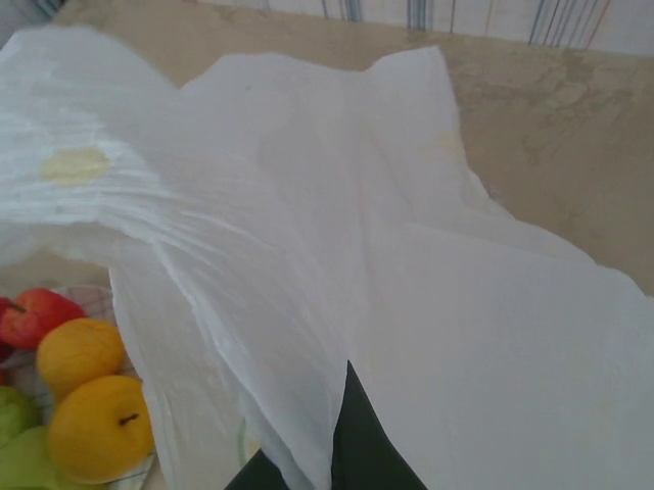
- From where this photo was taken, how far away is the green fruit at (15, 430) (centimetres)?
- 34.8 cm.
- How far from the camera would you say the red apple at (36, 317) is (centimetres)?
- 36.4 cm.
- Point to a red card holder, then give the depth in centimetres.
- No red card holder in view, so I can't say.
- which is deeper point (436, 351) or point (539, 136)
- Point (539, 136).
